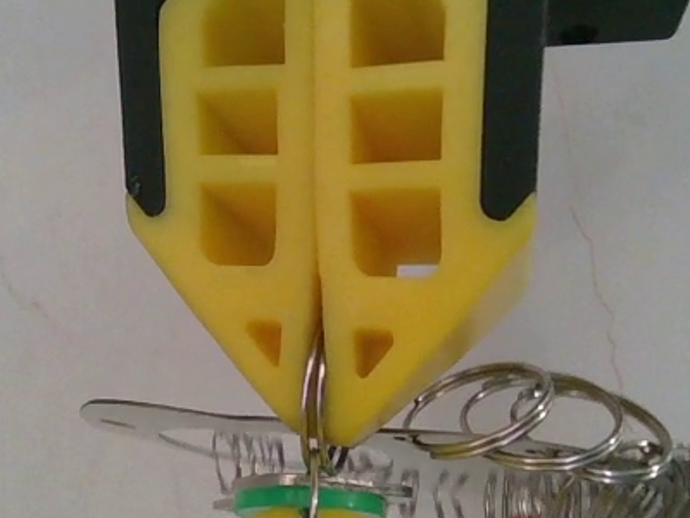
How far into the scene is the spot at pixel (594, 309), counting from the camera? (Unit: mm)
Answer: 283
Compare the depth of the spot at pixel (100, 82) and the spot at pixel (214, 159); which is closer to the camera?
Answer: spot at pixel (214, 159)
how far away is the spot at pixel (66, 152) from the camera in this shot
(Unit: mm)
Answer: 369
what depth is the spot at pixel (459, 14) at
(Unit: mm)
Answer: 75
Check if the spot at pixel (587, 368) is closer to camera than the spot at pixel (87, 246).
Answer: yes
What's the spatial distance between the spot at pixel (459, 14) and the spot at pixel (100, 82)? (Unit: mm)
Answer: 347
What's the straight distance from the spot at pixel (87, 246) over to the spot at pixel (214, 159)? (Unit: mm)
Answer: 289
